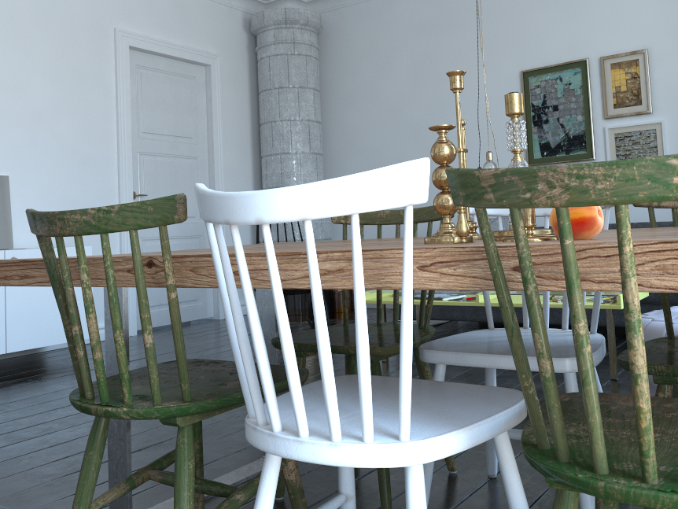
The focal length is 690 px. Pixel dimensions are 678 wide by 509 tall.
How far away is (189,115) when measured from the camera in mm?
6214

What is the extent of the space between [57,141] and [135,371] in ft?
12.9

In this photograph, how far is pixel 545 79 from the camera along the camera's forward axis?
18.4ft

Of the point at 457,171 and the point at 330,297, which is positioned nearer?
the point at 457,171

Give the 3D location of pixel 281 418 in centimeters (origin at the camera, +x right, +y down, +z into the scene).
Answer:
(-10, 27, 119)

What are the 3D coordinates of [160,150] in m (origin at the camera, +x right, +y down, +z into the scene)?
(-1.54, -0.90, 5.94)

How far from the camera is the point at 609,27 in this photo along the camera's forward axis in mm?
5292

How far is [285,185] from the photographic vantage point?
6.49 meters

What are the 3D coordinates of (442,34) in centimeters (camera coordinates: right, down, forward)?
(94, -200, 612)

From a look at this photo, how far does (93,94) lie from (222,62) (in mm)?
1519

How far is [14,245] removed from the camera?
483 centimetres

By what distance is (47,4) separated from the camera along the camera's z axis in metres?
5.01

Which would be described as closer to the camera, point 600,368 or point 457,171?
point 457,171

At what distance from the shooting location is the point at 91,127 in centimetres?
532

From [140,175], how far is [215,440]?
3.61 m

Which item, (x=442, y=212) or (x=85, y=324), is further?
(x=85, y=324)

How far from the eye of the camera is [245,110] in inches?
266

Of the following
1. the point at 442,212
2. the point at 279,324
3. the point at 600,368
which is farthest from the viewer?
the point at 600,368

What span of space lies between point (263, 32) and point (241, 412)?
4485mm

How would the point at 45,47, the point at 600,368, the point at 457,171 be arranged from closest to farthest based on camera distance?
the point at 457,171, the point at 600,368, the point at 45,47

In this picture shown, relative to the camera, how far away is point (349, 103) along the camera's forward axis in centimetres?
674

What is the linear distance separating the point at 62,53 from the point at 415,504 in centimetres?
498

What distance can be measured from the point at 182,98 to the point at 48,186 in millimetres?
1600
